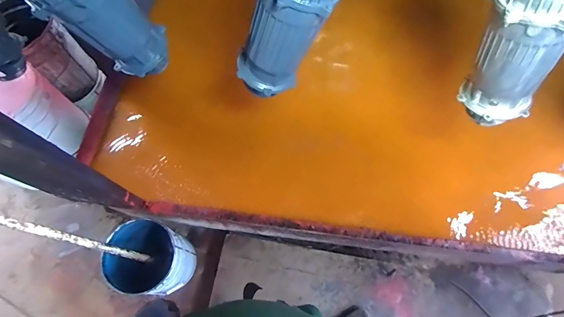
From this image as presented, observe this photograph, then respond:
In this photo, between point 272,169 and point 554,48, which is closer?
point 554,48

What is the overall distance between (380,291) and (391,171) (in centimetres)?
57.3

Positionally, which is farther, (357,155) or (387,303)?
(387,303)

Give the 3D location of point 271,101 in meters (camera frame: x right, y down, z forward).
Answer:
(-0.040, -0.211, 1.248)

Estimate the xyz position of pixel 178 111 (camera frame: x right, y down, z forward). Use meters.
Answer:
(-0.387, -0.176, 1.258)

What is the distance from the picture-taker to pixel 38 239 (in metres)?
1.60

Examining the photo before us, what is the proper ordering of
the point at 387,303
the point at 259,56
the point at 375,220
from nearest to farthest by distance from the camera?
the point at 259,56 → the point at 375,220 → the point at 387,303

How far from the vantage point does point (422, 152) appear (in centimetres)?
124.5

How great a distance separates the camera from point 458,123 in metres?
1.27

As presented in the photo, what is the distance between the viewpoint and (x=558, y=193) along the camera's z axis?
52.60 inches

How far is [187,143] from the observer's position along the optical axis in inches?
49.81

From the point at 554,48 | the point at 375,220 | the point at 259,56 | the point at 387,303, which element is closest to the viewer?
the point at 554,48

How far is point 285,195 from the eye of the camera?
127.2 cm

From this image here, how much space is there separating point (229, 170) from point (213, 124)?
0.596 ft

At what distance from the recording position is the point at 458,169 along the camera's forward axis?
117.7cm

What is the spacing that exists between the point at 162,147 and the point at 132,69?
504 millimetres

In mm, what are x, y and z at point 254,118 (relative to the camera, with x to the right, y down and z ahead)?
(-103, -149, 1254)

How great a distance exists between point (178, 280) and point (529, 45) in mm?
1420

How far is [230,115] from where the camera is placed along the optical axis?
1.25 m

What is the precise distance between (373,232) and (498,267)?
0.83 meters

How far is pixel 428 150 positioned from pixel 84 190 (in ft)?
3.82

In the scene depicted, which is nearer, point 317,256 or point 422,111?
point 422,111

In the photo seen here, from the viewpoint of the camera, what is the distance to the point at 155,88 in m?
1.26
